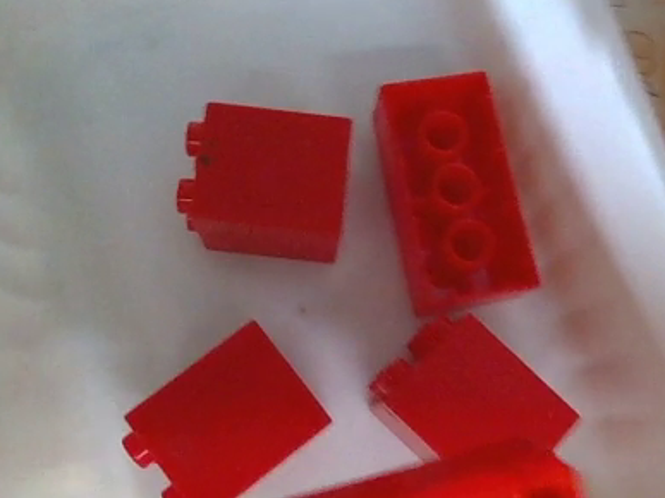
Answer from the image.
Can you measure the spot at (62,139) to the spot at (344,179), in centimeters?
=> 8.9cm
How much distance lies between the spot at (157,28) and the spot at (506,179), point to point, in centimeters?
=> 11.6cm
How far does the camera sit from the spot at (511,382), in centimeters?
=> 16.2cm
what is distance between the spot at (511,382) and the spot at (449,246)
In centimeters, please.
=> 4.0cm
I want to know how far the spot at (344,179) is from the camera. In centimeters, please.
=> 17.3cm
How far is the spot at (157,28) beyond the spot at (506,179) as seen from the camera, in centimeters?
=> 2.9cm
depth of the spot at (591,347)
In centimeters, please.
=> 17.7cm
